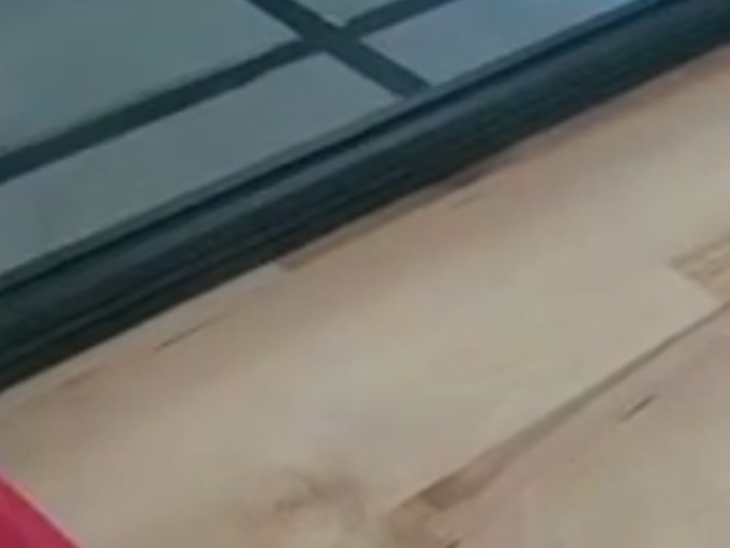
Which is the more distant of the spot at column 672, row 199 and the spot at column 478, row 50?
spot at column 478, row 50
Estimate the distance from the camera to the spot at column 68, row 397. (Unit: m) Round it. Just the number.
0.31
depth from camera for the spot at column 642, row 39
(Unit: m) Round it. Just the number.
0.43
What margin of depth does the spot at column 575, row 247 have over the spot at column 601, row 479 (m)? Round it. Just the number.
0.07
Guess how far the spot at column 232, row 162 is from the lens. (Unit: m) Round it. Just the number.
1.98
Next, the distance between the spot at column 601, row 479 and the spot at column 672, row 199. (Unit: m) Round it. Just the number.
0.12
